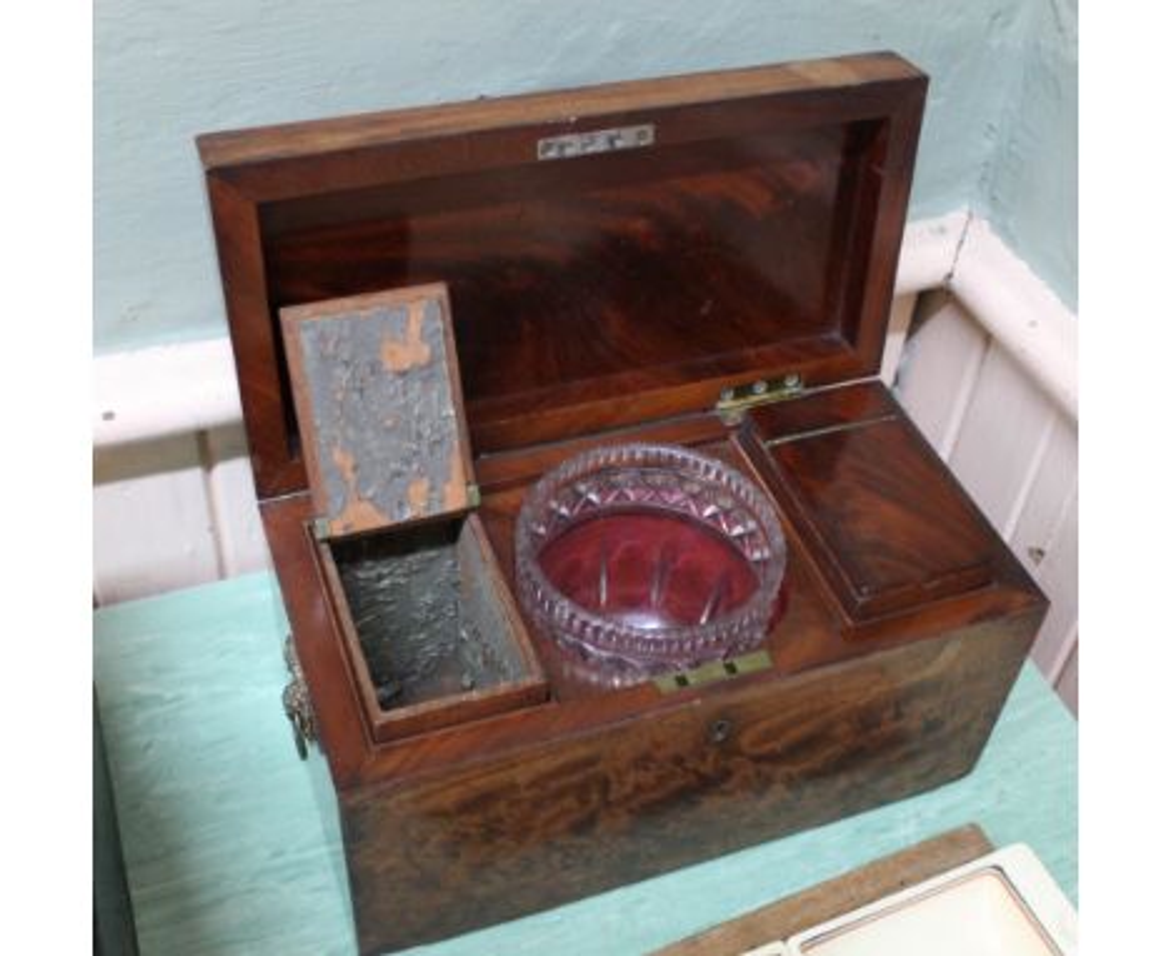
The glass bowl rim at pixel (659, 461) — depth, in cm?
93.5

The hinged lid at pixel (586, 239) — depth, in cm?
91.9

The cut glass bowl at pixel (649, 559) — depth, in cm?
94.7

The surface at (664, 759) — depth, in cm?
85.9

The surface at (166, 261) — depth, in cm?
95.7

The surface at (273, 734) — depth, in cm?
97.7

